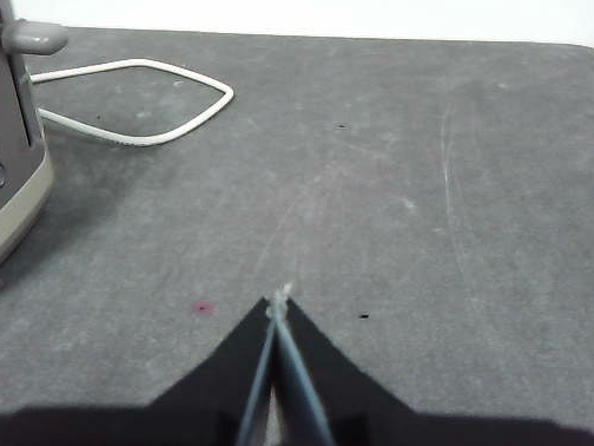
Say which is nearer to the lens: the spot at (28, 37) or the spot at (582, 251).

the spot at (28, 37)

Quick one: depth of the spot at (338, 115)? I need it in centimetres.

50.4 cm

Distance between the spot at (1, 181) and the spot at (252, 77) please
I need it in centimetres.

34.1 cm

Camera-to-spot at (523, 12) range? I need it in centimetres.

67.6 cm

